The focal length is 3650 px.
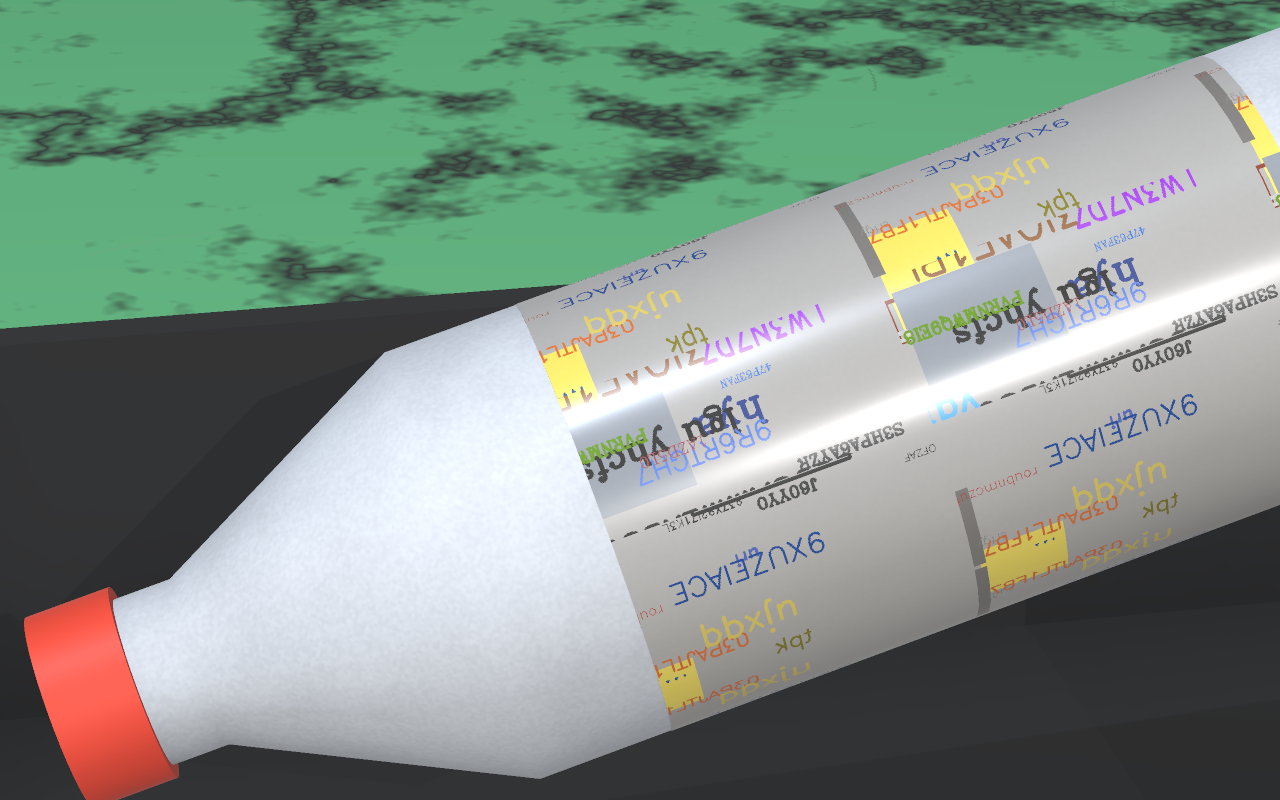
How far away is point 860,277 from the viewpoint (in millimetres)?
520

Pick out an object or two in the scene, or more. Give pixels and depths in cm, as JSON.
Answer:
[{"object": "bottle", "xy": [735, 459], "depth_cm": 51.2}]

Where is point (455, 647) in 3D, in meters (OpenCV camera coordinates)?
(-0.026, 0.035, 0.513)

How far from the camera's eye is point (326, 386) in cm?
64.3

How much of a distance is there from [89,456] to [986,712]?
165 mm

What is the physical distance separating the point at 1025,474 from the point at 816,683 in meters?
0.153

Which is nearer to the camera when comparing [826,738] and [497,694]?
[497,694]

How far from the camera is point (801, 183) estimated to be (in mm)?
929

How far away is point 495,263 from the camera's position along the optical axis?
0.880 m

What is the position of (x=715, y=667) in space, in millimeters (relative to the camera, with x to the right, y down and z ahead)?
(11, 38, 523)

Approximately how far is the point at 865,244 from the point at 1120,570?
0.178m

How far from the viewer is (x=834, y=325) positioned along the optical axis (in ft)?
1.694

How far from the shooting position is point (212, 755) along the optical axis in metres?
0.643

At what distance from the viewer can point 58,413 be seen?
0.637m

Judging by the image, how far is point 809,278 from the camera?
521mm

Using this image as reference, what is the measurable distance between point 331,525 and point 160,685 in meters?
0.035

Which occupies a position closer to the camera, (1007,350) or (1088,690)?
(1007,350)

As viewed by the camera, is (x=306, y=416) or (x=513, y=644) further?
(x=306, y=416)
